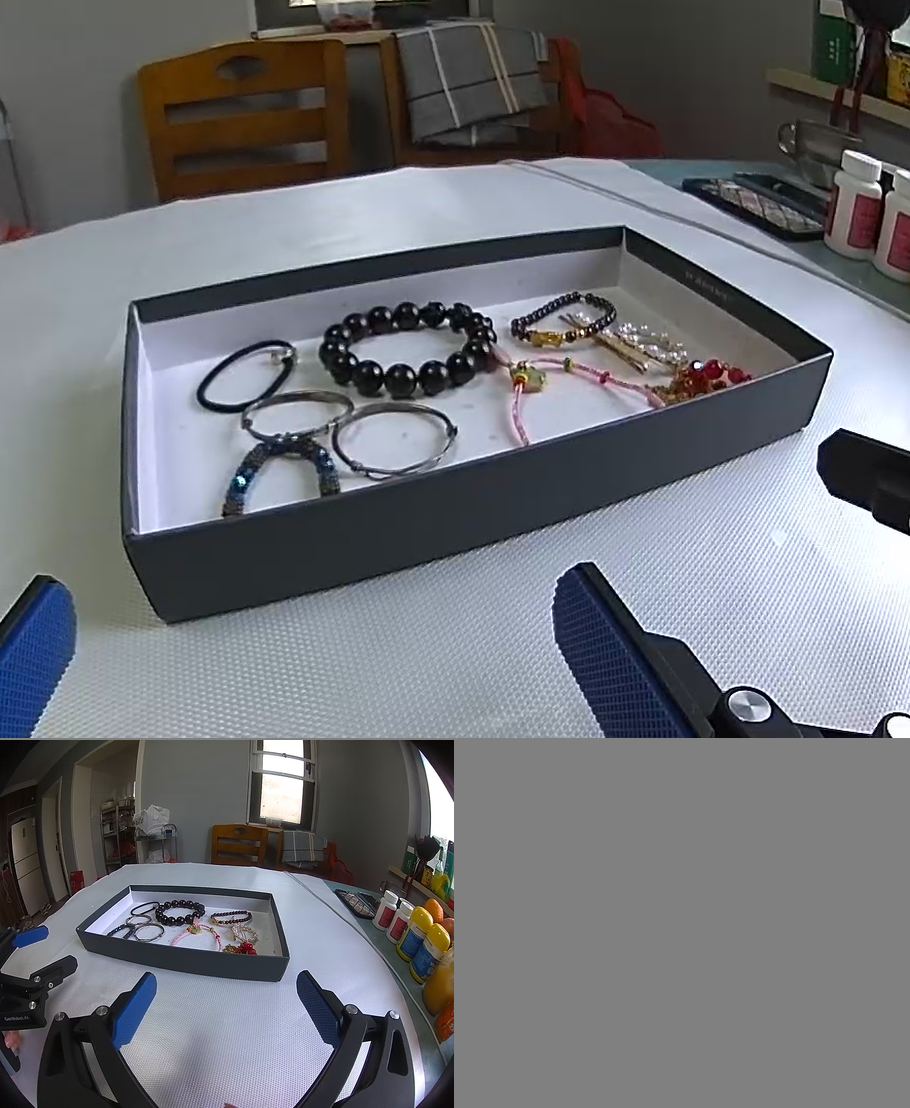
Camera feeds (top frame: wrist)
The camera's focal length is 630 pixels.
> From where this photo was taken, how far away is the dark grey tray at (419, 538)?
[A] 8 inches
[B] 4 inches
A
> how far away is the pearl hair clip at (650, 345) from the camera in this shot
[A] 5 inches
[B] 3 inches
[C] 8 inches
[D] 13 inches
D
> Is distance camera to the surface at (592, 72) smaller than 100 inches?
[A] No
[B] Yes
B
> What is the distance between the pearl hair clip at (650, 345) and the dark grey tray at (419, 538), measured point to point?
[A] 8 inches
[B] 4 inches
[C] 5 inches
A
